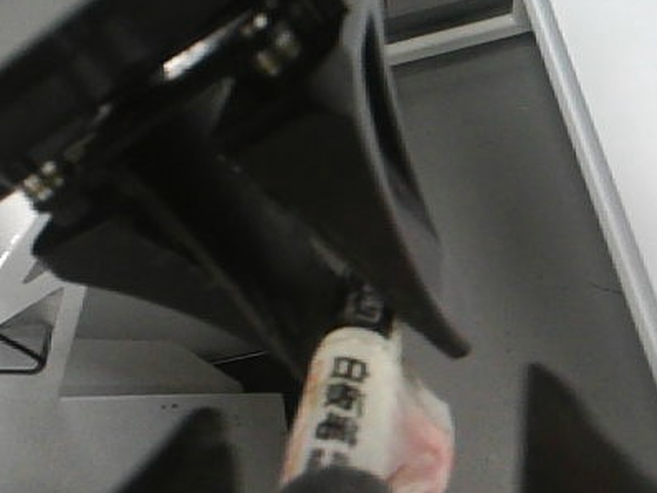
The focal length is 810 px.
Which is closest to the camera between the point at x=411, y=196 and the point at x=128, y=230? the point at x=128, y=230
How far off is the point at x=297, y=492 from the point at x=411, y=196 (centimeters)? 7.5 cm
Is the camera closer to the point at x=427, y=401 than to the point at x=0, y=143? nope
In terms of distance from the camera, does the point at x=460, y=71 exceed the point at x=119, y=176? yep
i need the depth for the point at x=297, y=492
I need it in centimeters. 10.8 cm
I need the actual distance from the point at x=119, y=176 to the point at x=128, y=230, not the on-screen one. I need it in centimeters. 0.9 cm
